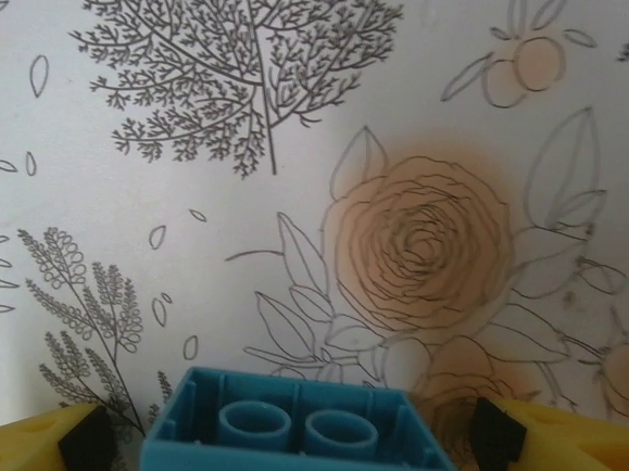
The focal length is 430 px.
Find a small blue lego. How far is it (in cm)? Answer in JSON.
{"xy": [269, 460], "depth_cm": 6.1}
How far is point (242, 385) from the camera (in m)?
0.09
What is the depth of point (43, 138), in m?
0.09
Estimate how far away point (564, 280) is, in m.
0.09
